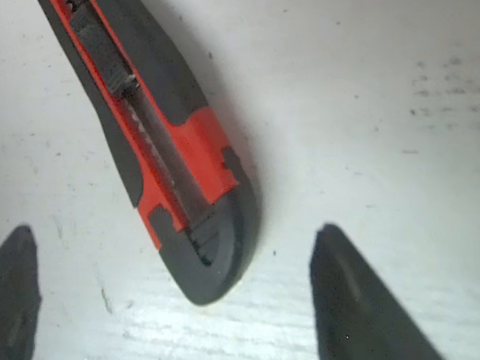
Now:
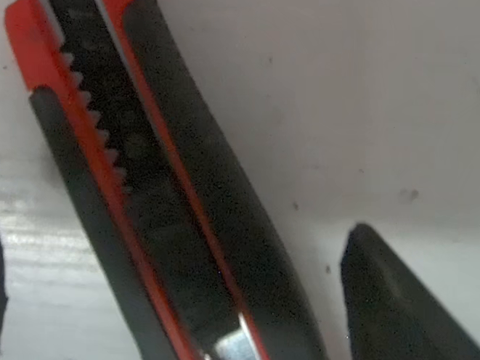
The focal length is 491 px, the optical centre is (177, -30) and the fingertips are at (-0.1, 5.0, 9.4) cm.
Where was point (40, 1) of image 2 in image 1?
out of view
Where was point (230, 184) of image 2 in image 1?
[121, 0]
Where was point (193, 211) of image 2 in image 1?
[99, 16]
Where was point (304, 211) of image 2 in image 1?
[185, 20]
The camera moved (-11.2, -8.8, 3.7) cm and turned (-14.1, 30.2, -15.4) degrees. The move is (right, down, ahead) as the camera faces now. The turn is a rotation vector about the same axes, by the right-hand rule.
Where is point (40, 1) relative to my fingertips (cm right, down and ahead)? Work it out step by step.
Same point in image 1: out of view, so can't triangulate
Depth by eye ≈ 9.8 cm
Right of the camera = (x - centre x) * depth / focal length = (40 - 177) * 9.8 / 491 = -2.7 cm
Down from the camera = (y - centre y) * depth / focal length = (1 - (-30)) * 9.8 / 491 = 0.6 cm
From the fingertips = (right, down, depth) - fingertips = (-2.7, 0.6, 9.8) - (-0.1, 5.0, 9.4) = (-2.6, -4.4, 0.4) cm
Between the fingers? no
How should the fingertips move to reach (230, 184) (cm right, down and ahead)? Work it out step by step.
Same point in image 1: (121, 0)
Lens distortion: small
With the camera's turn undone = (121, 0) rotated by (14.1, -30.2, 15.4) degrees = (-181, -194)
Shift in x = -181 - 230 = -411 px
Pixels from centre = -181 - 177 = -358 px
Depth = (focal length * move right - pixels from centre * move ahead) / shift = (491 * (-11.2) - (-358) * 3.7) / (-411) = (-5499.2 - (-1324.6)) / (-411) = -4174.6 / (-411) = 10.2 cm
Right of the camera ≈ 1.1 cm
Down from the camera ≈ 4.2 cm
From the fingertips = (right, down, depth) - fingertips = (1.1, 4.2, 10.2) - (-0.1, 5.0, 9.4) = (1.2, -0.8, 0.8) cm
Between the fingers? maybe
